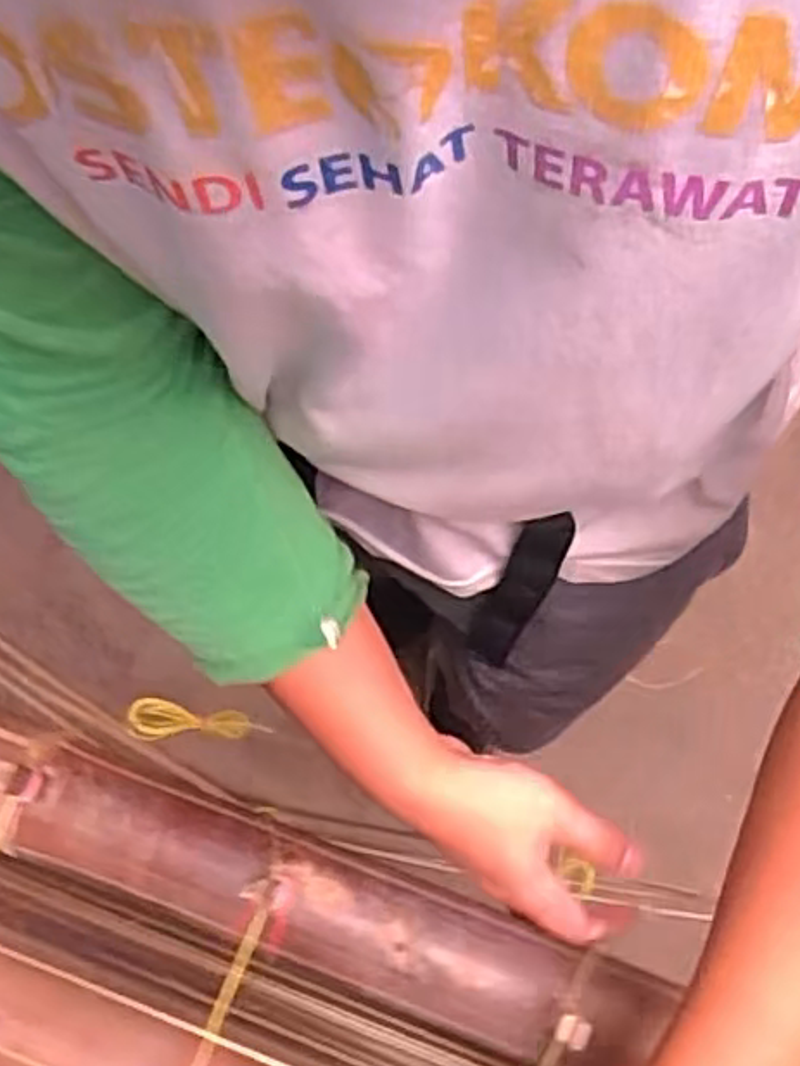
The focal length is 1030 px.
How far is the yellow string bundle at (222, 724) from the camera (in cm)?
74.0
